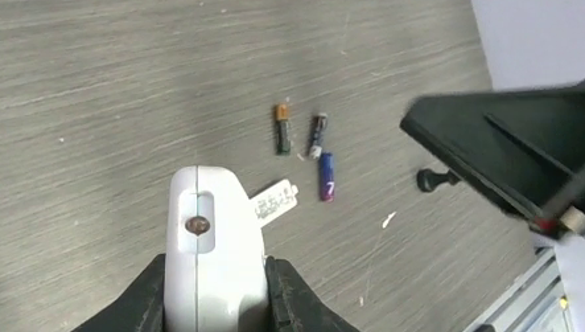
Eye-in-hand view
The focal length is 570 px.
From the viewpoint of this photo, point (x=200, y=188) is 12.2 cm away.
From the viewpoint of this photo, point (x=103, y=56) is 37.7 cm away.
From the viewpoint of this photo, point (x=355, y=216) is 53.8 cm away.
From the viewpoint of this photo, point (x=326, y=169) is 50.9 cm away.
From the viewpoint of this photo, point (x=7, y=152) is 32.2 cm away.
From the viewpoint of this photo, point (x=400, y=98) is 61.8 cm away.
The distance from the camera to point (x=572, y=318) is 81.6 cm.
